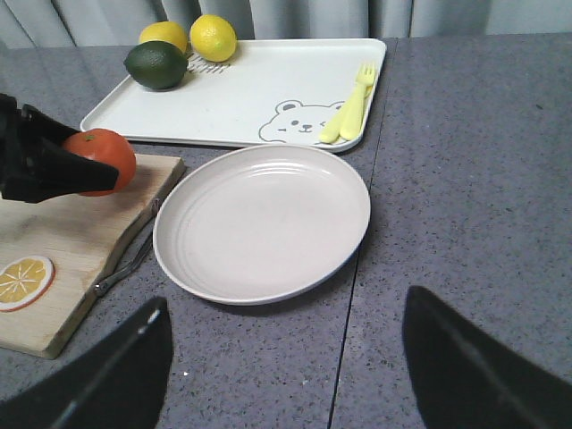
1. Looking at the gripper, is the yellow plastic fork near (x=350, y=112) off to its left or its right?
right
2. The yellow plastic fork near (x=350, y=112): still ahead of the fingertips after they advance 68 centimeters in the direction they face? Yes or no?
no
